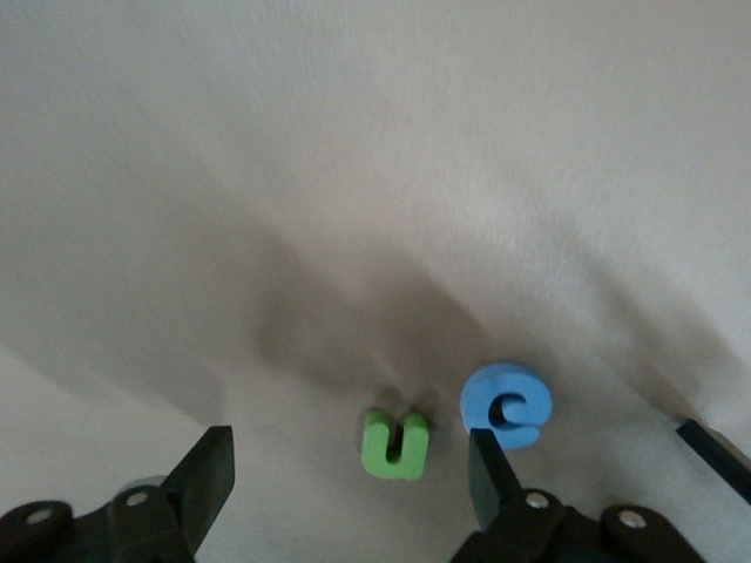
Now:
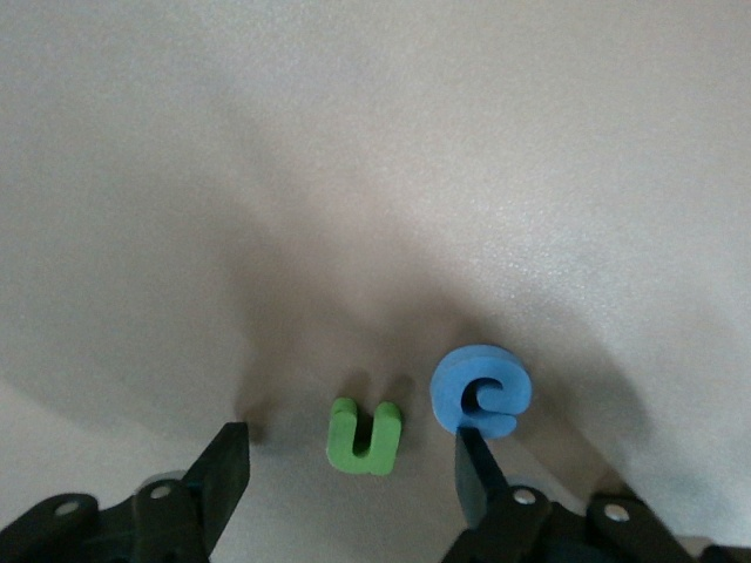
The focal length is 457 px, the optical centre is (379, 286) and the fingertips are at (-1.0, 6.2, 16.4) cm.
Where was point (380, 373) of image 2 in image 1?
[408, 386]
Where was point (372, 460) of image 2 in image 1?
[403, 466]
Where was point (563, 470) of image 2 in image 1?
[587, 482]
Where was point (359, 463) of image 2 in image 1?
[392, 470]
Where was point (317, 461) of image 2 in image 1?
[353, 467]
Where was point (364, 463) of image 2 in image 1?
[396, 470]
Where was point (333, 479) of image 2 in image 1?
[369, 484]
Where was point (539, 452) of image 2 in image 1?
[562, 464]
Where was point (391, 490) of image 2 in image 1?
[421, 494]
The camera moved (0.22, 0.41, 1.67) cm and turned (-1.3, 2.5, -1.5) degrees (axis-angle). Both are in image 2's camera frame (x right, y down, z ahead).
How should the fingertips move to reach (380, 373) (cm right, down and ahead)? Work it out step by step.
Same point in image 1: (408, 386)
Lens distortion: small
With the camera's turn undone = (408, 386) rotated by (1.3, -2.5, 1.5) degrees = (385, 375)
Disparity in x = 385 - 380 = 5 px, too small to triangulate
Depth ~ 14.5 cm
Right of the camera = (x - centre x) * depth / focal length = (380 - 379) * 14.5 / 457 = 0.0 cm
Down from the camera = (y - centre y) * depth / focal length = (373 - 286) * 14.5 / 457 = 2.8 cm
From the fingertips = (right, down, depth) - fingertips = (0.0, 2.8, 14.5) - (-1.0, 6.2, 16.4) = (1.0, -3.4, -1.9) cm
Is that point where the fingertips would close? no
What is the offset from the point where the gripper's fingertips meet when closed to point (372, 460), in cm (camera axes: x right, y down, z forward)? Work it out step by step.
Same point in image 1: (403, 466)
Lens distortion: small
With the camera's turn undone = (403, 466) rotated by (1.3, -2.5, 1.5) degrees = (378, 454)
Disparity in x = 378 - 372 = 6 px, too small to triangulate
Depth ~ 14.5 cm
Right of the camera = (x - centre x) * depth / focal length = (372 - 379) * 14.5 / 457 = -0.2 cm
Down from the camera = (y - centre y) * depth / focal length = (460 - 286) * 14.5 / 457 = 5.5 cm
From the fingertips = (right, down, depth) - fingertips = (-0.2, 5.5, 14.5) - (-1.0, 6.2, 16.4) = (0.8, -0.7, -1.9) cm
Is that point where the fingertips would close? yes
